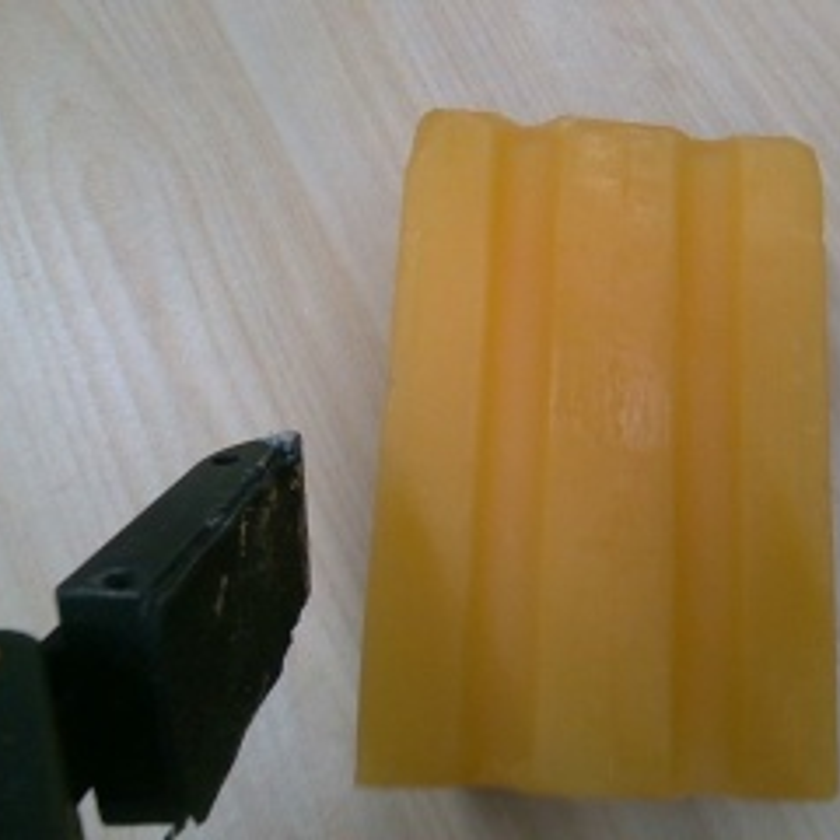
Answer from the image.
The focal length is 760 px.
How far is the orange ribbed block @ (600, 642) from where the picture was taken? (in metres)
0.114 m

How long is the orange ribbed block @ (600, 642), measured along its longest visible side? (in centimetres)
10.6 cm

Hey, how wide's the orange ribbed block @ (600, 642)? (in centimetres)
7.1 cm

